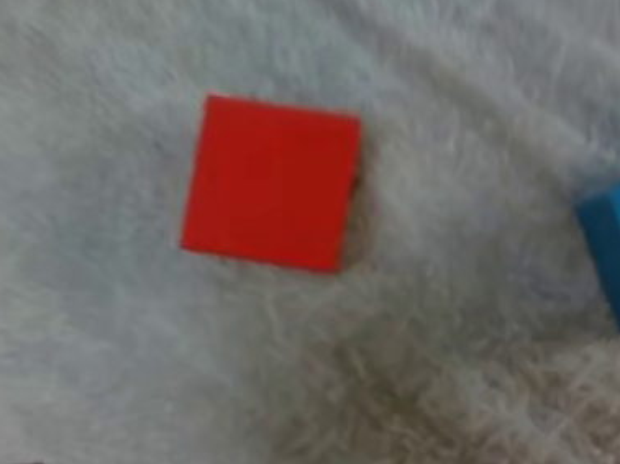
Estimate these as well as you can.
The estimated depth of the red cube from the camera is 9 inches.
